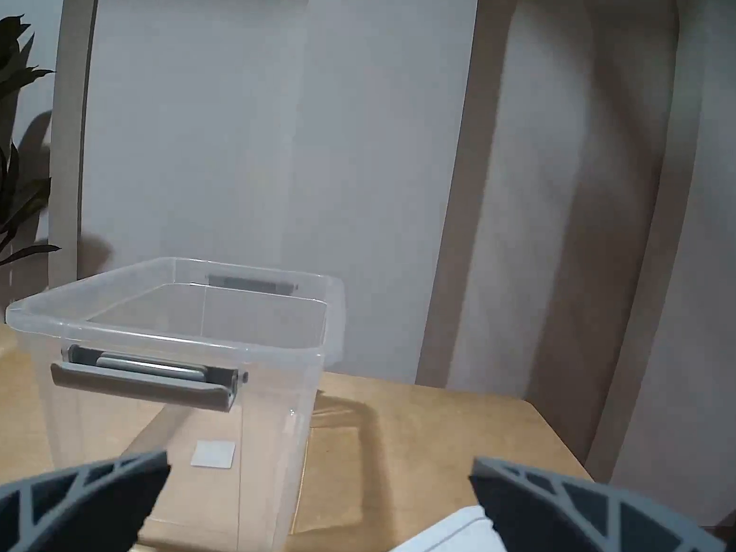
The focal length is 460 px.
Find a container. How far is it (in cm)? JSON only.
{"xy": [193, 358], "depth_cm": 23.9}
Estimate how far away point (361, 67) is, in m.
1.334
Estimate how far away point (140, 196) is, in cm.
164.7
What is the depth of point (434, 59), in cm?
131.5
